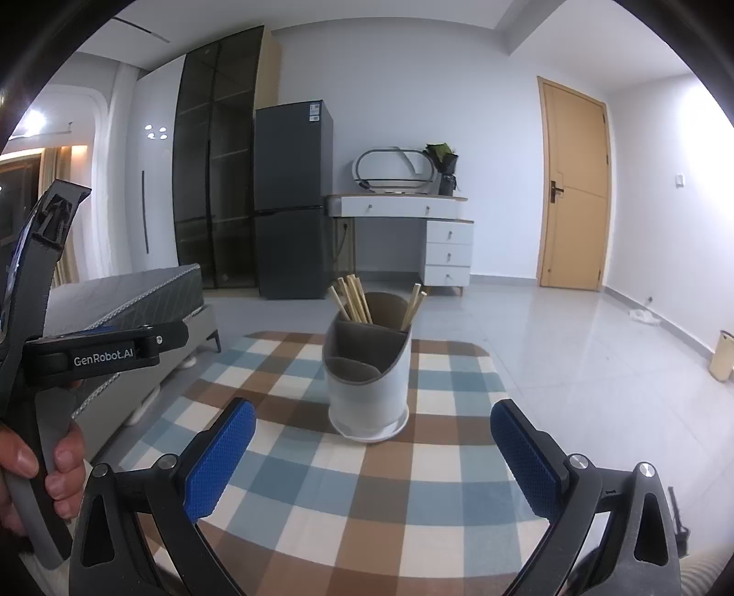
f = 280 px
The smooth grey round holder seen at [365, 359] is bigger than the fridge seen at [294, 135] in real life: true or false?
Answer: false
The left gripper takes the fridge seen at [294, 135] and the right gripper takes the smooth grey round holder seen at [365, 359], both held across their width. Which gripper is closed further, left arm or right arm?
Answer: right arm
